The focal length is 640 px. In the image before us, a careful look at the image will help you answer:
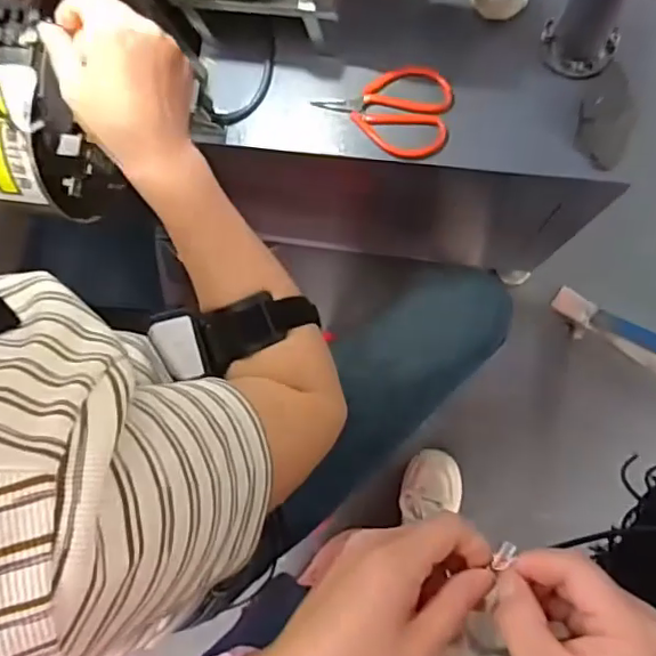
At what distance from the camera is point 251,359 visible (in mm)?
412

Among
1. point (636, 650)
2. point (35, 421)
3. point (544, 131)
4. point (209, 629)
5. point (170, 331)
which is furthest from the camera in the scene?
point (209, 629)

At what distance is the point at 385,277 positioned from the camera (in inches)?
43.48

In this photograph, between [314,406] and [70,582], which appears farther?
[314,406]

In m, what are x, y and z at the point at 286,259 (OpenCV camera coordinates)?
(-0.072, -0.123, 1.133)

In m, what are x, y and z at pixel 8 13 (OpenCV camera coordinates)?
(-0.221, -0.219, 0.448)

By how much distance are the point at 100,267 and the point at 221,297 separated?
304 mm

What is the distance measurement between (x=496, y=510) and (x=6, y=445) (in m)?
1.424

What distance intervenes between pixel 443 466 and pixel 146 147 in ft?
2.792

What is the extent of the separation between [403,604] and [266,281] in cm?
22.4

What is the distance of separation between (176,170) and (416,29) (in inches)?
12.61

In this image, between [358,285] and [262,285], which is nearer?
[262,285]

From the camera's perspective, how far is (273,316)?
419 mm

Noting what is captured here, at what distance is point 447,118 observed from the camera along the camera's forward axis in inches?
24.13

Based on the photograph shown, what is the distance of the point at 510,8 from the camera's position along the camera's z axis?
514 millimetres

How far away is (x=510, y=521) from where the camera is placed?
1.456m

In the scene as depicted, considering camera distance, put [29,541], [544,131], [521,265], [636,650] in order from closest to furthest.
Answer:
1. [29,541]
2. [636,650]
3. [544,131]
4. [521,265]

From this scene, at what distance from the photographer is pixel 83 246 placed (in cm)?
66.4

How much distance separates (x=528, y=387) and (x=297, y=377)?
98.2 cm

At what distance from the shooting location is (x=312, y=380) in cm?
43.2

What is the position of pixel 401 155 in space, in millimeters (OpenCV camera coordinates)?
(62, -148, 542)

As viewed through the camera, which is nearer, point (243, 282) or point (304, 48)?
point (243, 282)

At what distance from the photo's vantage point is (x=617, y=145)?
512 mm
